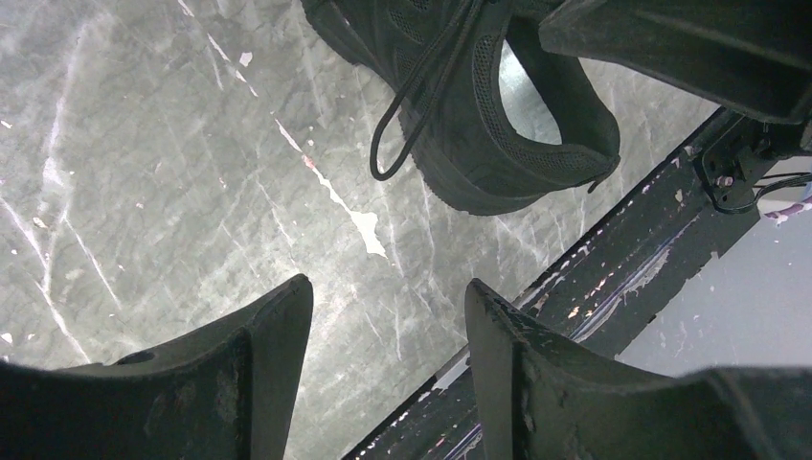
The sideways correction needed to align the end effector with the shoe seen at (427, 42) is 1.6 centimeters to the right.
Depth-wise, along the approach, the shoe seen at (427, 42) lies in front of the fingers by 11.8 centimeters.
